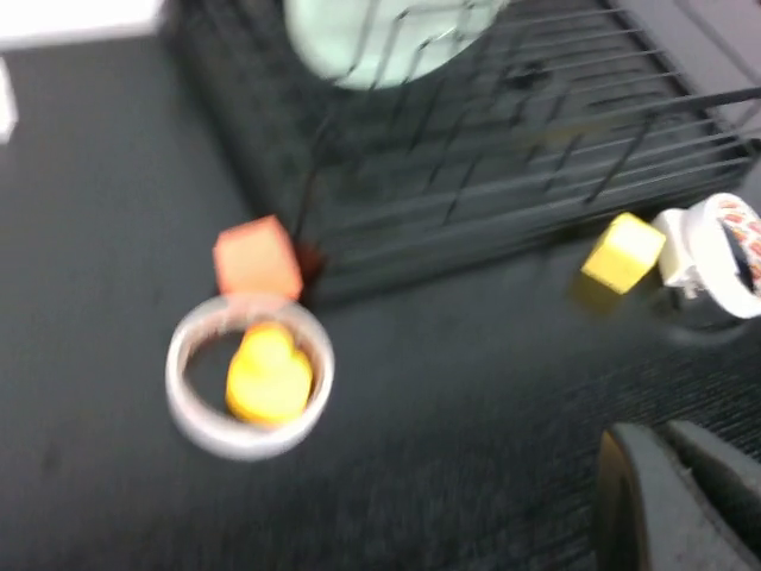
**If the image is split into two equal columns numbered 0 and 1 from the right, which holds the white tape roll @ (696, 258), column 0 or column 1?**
column 0

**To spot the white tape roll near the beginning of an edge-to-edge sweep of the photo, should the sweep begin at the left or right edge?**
right

